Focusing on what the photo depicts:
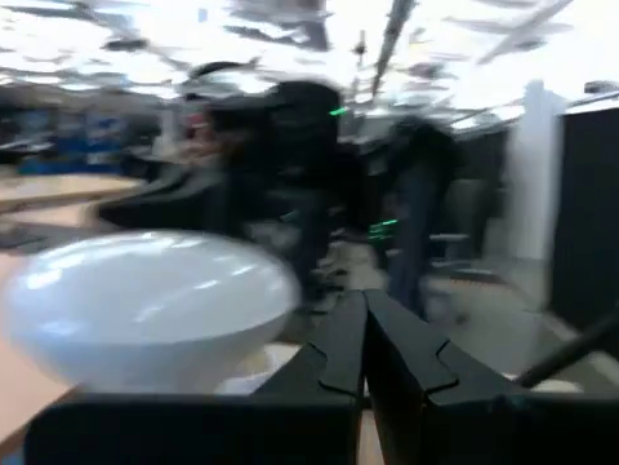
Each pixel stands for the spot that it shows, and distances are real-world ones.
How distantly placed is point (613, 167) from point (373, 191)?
286.7 cm

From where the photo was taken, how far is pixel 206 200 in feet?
0.877

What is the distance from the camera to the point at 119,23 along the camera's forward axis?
4.410 meters

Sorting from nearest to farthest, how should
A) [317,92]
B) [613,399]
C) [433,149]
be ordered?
[613,399] → [317,92] → [433,149]

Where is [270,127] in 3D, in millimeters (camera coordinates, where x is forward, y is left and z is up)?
(286, 26, 71)

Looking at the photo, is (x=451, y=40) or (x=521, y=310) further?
(x=451, y=40)

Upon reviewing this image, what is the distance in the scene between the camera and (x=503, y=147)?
168.17 inches

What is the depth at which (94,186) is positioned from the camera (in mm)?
2806

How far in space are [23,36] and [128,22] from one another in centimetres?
100.1

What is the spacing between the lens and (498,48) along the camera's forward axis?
4111 mm

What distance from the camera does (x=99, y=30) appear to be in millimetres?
4412

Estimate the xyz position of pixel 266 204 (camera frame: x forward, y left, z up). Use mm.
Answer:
(272, 28, 18)

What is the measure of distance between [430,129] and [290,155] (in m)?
0.316

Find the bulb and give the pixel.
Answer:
(146,310)

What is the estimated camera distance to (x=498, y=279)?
426.6 cm

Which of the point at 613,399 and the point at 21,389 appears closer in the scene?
the point at 613,399

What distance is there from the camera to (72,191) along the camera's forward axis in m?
2.487

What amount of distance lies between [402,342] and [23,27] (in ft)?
17.853
